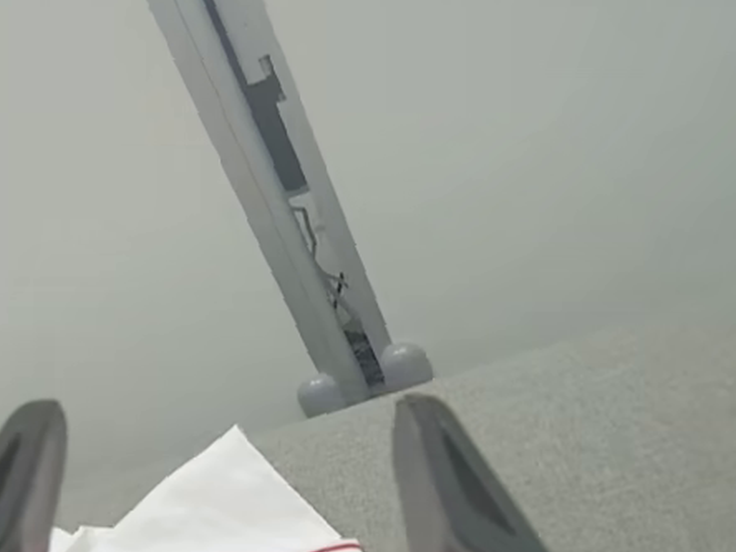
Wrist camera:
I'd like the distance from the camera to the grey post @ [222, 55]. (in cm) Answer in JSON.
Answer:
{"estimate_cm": 62.3}
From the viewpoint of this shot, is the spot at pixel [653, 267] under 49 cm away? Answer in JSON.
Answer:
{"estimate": false}
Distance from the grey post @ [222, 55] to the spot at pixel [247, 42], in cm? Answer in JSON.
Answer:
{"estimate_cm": 2.1}
